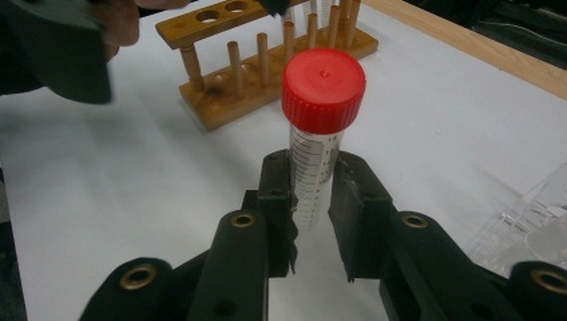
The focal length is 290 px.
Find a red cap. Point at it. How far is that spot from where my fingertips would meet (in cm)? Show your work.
Where the fingertips would meet: pixel (306, 177), depth ~ 11.2 cm
Red cap: pixel (324, 82), depth ~ 5.7 cm
Forward = object depth - fingertip depth = 5.7 - 11.2 = -5.5 cm
Right of the fingertips ~ -0.1 cm
Down from the fingertips ~ -2.2 cm
Total distance = sqrt(forward**2 + right**2 + down**2) = sqrt((-5.5)**2 + (-0.1)**2 + (-2.2)**2) = 5.9 cm
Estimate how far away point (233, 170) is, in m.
0.26
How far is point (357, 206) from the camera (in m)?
0.07
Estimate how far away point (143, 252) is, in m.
0.21
